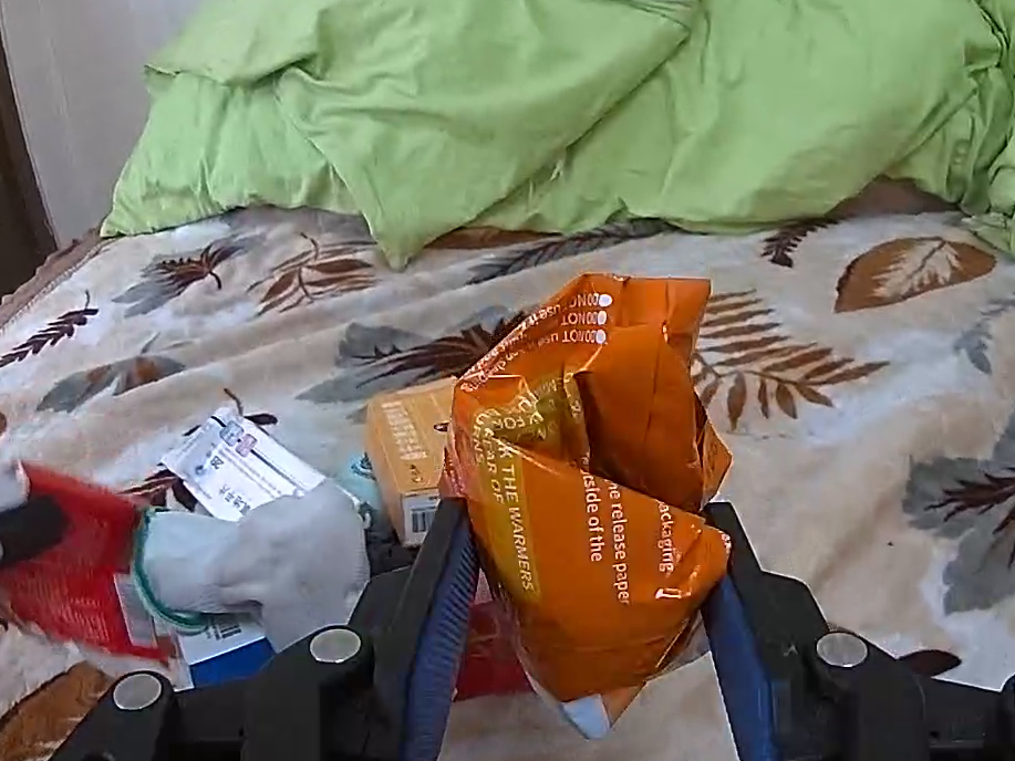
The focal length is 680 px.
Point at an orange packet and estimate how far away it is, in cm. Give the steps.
Pixel: (590, 455)
Edge pixels: (462, 491), (710, 497)
Apparent span = √((710 - 462)² + (497 - 491)²) = 248 px
Real span ≈ 4.2 cm
Distance from the camera = focal length × real span / apparent span = 680 × 4.2 / 248 = 11.5 cm
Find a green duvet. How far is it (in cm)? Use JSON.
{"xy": [566, 45], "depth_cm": 56.5}
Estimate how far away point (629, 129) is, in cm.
58.2
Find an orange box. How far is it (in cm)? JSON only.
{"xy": [412, 420], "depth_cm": 28.7}
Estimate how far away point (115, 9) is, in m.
0.84
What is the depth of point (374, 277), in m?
0.52
